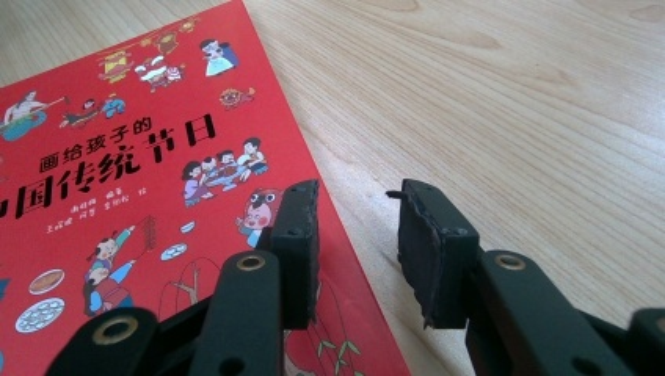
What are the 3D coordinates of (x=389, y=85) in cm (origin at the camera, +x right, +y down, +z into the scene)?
(2.7, -4.8, 16.1)

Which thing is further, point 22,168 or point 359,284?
point 22,168

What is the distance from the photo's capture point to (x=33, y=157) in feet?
0.519

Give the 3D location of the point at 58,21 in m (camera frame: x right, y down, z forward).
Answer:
(-0.193, -0.118, 0.239)

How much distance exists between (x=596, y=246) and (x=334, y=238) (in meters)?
0.087

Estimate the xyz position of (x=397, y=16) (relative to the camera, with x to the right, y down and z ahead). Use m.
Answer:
(0.036, -0.093, 0.185)

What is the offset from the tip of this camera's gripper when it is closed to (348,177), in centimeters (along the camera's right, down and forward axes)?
(-0.2, -1.1, 2.8)

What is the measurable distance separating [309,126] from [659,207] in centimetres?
13.3

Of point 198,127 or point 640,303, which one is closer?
point 640,303

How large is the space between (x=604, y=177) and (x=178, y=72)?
7.56 inches

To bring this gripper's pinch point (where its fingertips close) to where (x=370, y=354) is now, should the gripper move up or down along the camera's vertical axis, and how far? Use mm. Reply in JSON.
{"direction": "down", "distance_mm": 42}

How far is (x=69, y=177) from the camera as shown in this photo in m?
0.148

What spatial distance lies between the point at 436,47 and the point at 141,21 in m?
0.189

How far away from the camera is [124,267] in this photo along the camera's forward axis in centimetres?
12.2

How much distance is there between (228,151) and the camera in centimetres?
14.2

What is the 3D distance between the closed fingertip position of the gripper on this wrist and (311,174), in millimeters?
27

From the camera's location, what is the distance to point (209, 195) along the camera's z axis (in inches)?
5.21

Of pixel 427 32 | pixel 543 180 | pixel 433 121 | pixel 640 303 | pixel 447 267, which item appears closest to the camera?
pixel 447 267

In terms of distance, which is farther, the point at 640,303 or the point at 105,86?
the point at 105,86

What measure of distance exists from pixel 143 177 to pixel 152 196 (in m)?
0.012

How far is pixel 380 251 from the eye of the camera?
123 mm

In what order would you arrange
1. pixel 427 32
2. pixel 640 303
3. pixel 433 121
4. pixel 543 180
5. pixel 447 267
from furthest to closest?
1. pixel 427 32
2. pixel 433 121
3. pixel 543 180
4. pixel 640 303
5. pixel 447 267

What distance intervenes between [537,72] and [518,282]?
0.128 m

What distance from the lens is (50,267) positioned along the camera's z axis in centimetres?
12.7

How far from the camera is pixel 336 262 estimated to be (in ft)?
0.370

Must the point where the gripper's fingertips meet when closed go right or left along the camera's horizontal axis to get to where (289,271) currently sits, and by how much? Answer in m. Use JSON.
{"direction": "left", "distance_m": 0.018}

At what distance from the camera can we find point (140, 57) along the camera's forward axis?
18.4 centimetres
